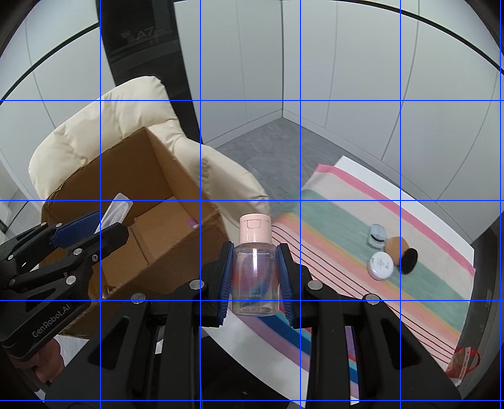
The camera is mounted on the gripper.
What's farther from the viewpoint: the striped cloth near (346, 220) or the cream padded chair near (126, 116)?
the cream padded chair

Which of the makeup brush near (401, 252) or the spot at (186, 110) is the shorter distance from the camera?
the makeup brush near (401, 252)

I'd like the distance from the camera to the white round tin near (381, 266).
approximately 289 millimetres

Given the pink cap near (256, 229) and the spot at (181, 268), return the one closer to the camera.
the pink cap near (256, 229)

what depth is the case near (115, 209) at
approximately 129 millimetres

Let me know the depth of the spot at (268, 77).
approximately 1205 millimetres

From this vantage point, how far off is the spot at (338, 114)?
approximately 1119 millimetres

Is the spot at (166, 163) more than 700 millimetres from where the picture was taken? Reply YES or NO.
NO

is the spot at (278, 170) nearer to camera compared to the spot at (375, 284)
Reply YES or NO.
NO

